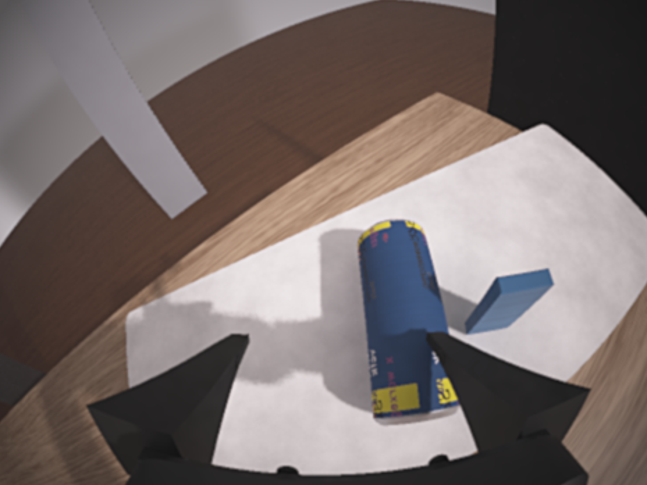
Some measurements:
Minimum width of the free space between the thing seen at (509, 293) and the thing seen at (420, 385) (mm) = 19
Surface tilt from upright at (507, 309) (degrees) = 0
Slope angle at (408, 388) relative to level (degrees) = 12
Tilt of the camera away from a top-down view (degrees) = 36
